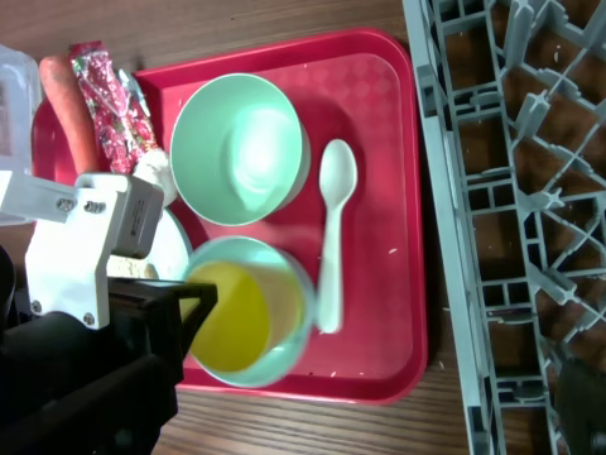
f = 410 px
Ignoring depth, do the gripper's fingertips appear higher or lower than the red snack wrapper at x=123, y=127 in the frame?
lower
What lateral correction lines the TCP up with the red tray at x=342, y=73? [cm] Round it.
left: 2 centimeters
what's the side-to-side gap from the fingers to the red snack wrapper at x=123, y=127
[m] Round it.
left: 0.23 meters
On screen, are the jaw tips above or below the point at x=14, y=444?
above
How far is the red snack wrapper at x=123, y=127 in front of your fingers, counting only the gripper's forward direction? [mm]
approximately 321 millimeters
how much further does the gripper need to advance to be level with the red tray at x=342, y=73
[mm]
approximately 292 millimeters
